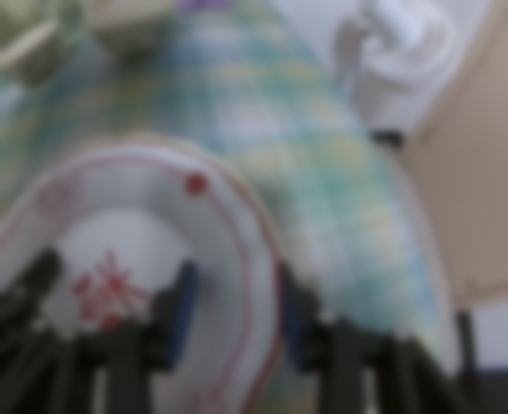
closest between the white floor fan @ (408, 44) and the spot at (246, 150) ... The spot at (246, 150)
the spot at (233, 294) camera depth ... 106 millimeters
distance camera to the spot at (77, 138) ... 204 millimeters
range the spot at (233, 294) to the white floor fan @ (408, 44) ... 630 millimeters
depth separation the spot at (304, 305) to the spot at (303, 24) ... 458 millimeters
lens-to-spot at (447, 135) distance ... 841 millimeters
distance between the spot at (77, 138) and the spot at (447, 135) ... 1234 millimeters
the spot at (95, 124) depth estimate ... 213 millimeters
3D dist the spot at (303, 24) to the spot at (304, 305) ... 706 millimeters
